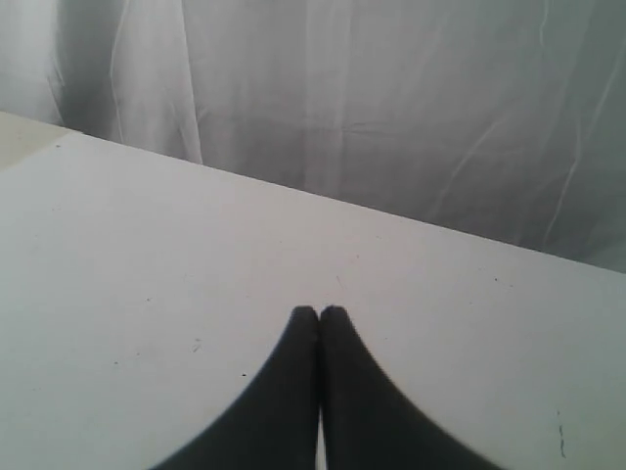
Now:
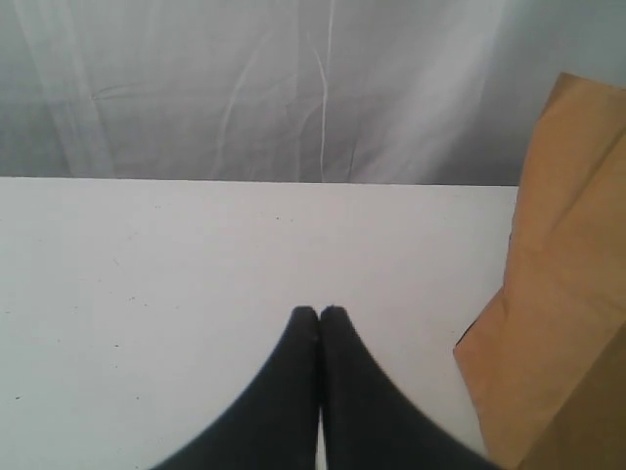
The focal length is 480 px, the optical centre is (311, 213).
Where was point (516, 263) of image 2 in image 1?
out of view
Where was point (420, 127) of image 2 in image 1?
out of view
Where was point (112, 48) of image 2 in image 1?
[374, 89]
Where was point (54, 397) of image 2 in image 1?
hidden
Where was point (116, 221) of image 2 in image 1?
[342, 244]
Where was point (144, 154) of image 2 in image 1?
[370, 186]
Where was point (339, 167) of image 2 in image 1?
[567, 244]
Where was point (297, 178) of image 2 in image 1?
[515, 243]
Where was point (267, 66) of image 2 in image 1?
[517, 126]
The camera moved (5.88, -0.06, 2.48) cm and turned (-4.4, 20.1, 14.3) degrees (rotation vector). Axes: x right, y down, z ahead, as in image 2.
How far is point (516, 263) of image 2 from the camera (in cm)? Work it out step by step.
Match in image 1: out of view, so can't triangulate
Depth by eye ≈ 37.3 cm
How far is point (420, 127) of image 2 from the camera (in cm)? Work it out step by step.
Match in image 1: out of view, so can't triangulate
Depth by eye ≈ 73.5 cm
